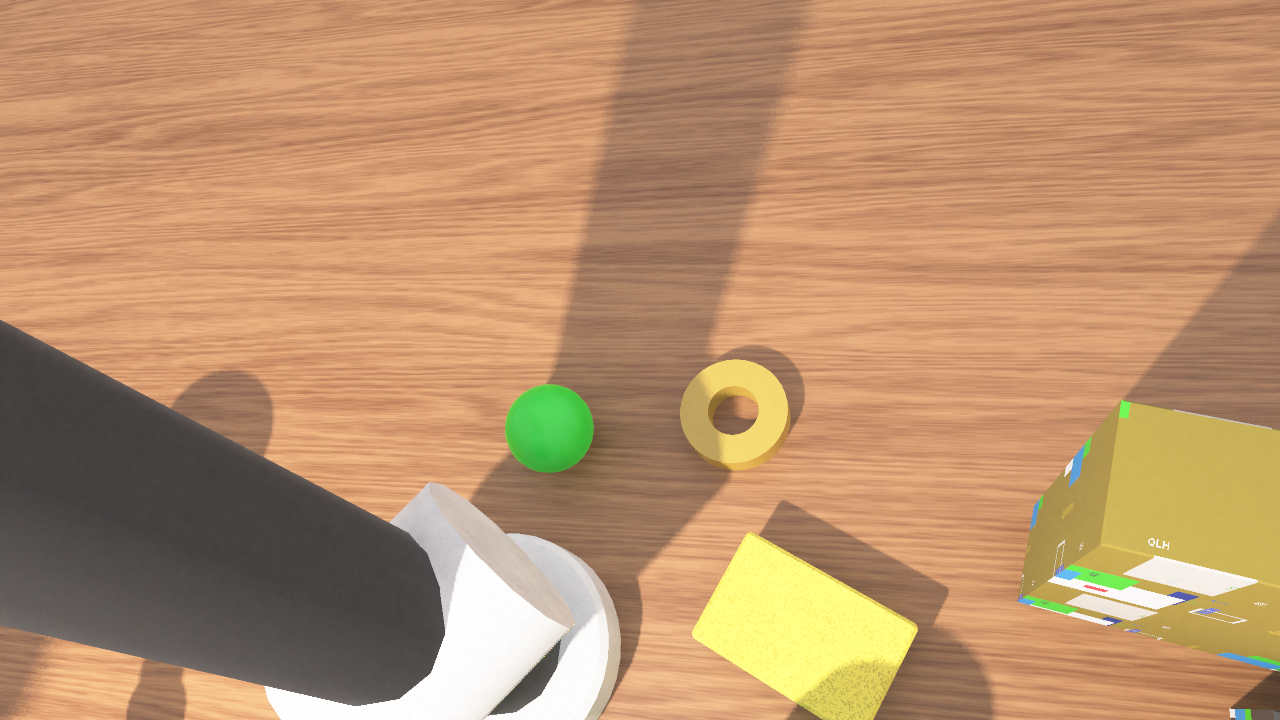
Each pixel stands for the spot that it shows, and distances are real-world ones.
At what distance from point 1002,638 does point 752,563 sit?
0.142 metres

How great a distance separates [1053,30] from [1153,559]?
0.439 metres

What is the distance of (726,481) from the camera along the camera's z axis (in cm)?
55.3

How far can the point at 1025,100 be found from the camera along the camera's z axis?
0.596 m

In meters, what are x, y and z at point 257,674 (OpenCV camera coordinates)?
(-0.140, 0.115, 0.322)

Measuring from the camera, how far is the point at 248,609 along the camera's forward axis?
0.293 metres

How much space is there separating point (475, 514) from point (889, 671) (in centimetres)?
23.2

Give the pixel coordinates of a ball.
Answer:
(549,428)

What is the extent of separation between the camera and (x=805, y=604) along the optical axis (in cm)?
48.2

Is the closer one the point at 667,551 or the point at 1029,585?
the point at 1029,585

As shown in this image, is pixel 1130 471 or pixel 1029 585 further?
pixel 1029 585

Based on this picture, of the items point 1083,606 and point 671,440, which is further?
point 671,440

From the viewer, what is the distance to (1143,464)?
314mm

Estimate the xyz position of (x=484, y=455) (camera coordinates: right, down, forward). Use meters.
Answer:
(-0.106, 0.065, 0.601)

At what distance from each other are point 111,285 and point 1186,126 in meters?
0.821

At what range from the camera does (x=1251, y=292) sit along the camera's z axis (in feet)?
1.695

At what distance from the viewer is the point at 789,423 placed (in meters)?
0.553

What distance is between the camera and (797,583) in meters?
0.487
